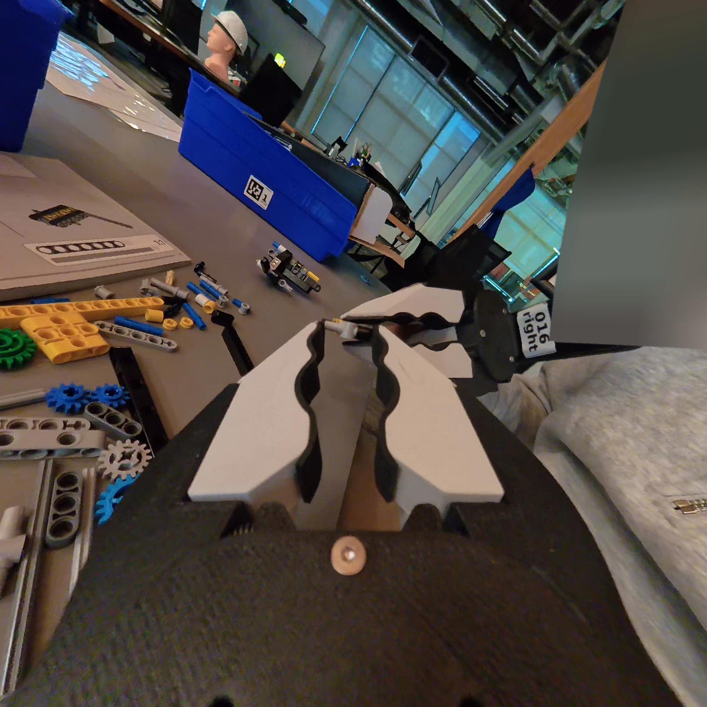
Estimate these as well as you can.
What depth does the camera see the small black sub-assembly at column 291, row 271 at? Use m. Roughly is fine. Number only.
0.34
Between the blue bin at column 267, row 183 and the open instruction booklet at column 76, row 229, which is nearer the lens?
open instruction booklet
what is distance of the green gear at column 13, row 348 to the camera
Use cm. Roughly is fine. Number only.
12
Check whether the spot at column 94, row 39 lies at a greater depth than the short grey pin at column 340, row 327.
Yes
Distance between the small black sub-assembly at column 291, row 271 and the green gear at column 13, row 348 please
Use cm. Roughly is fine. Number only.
24
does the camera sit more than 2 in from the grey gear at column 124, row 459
Yes
